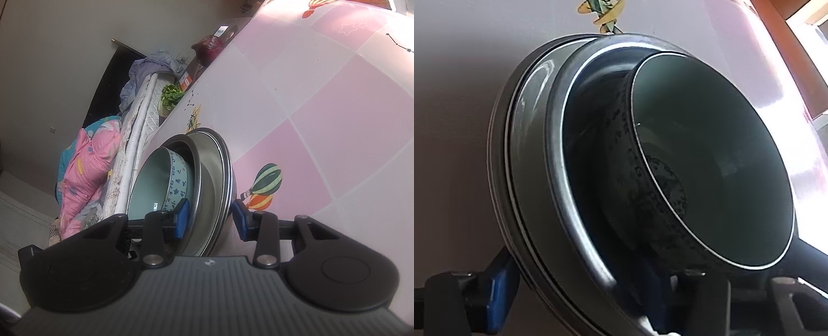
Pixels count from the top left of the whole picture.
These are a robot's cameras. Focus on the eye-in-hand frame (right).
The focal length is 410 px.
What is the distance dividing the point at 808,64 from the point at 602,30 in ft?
2.647

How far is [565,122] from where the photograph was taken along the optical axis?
158mm

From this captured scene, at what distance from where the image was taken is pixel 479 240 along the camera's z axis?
17.6 cm

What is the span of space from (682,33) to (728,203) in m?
0.229

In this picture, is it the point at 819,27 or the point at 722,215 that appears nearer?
the point at 722,215

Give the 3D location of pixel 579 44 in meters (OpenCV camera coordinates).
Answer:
(-0.019, -0.057, 0.184)

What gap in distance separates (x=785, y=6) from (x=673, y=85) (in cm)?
90.8

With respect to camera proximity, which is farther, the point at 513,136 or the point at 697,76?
the point at 697,76

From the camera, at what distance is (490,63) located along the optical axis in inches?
8.97

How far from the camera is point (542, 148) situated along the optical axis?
143 mm

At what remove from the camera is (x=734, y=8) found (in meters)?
0.516

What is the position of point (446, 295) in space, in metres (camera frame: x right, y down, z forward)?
(-0.039, 0.030, 0.085)

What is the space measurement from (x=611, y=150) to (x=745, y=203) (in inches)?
3.62

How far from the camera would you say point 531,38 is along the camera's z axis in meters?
0.259

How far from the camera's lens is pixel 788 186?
208 mm

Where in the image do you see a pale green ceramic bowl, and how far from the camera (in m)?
(710, 163), 0.221 m

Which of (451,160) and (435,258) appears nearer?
(435,258)

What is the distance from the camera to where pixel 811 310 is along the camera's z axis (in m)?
0.085
